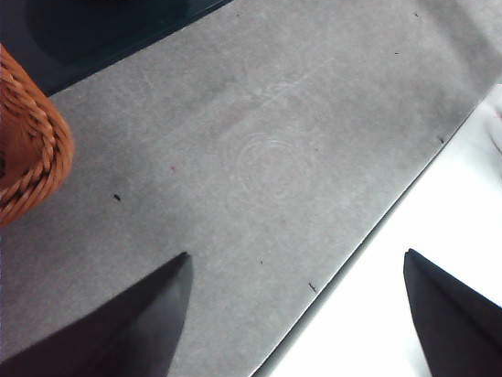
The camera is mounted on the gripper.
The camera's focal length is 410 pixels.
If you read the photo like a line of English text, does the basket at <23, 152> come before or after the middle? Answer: before
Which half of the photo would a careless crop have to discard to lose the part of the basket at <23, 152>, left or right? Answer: left
